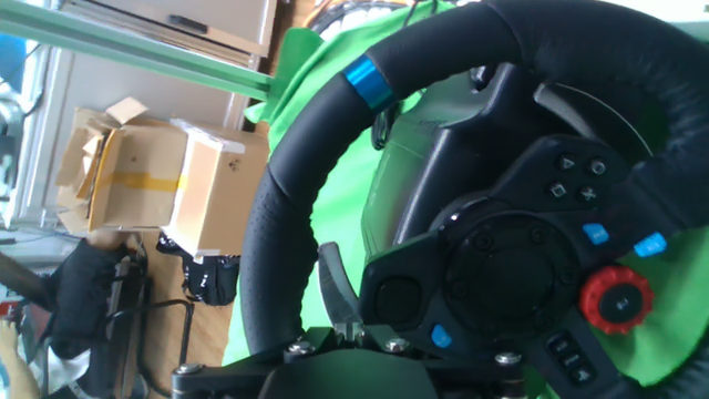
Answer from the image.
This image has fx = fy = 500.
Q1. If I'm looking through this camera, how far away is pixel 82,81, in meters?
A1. 1.71 meters.

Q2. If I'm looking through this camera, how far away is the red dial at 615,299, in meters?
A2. 0.26 meters.

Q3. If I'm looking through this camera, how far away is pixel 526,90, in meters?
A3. 0.30 meters.

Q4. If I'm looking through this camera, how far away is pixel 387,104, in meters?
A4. 0.23 meters.

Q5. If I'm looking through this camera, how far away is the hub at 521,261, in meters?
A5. 0.26 meters.

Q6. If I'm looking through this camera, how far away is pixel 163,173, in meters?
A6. 1.79 meters.

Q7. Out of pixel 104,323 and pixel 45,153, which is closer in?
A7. Pixel 45,153.

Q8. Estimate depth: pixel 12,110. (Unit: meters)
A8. 1.75 meters.

